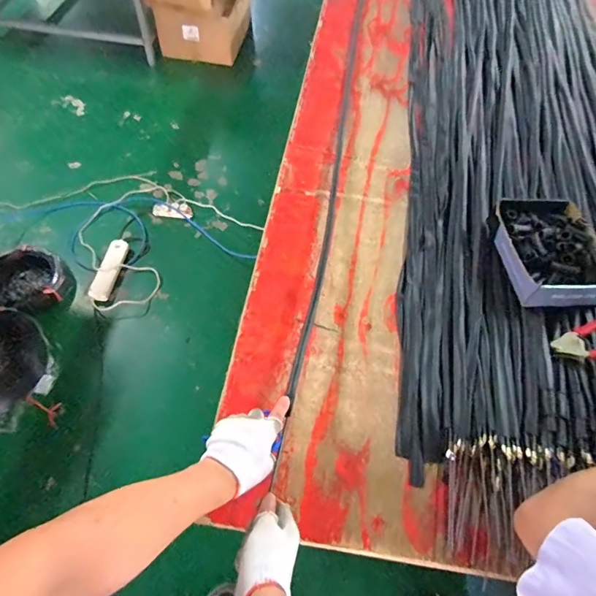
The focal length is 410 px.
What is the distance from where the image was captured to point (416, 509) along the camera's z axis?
2.202 feet

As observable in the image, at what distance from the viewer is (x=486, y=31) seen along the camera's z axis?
1.480m

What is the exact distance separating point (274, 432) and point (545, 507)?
40.3 cm

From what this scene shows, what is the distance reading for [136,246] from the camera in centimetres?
180.1

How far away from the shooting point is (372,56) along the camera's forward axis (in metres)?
1.355

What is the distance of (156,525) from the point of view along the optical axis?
44.2 centimetres

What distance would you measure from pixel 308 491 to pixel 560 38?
175.5 centimetres

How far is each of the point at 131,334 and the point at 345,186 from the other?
1.034m

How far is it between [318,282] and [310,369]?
0.569ft

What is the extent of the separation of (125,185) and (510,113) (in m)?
1.680

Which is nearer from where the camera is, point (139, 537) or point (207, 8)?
point (139, 537)

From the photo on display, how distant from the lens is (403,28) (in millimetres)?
1463

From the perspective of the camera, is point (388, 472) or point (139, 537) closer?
point (139, 537)

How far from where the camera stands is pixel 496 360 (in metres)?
0.776

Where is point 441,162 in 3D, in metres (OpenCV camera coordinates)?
(0.393, -0.371, 1.112)

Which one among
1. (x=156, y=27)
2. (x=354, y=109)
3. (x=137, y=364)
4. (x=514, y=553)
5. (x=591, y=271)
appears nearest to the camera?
(x=514, y=553)

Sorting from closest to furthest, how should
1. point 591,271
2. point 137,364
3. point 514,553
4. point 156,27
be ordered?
point 514,553 < point 591,271 < point 137,364 < point 156,27

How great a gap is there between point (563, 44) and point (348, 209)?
1.153 metres

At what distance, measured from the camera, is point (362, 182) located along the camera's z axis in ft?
3.493

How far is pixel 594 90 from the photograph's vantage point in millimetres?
1331

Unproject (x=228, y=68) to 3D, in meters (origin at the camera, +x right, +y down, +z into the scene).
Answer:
(-0.437, -1.438, 2.540)

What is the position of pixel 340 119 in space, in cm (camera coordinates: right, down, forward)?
(12.3, -51.4, 116.8)

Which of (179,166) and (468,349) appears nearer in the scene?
(468,349)
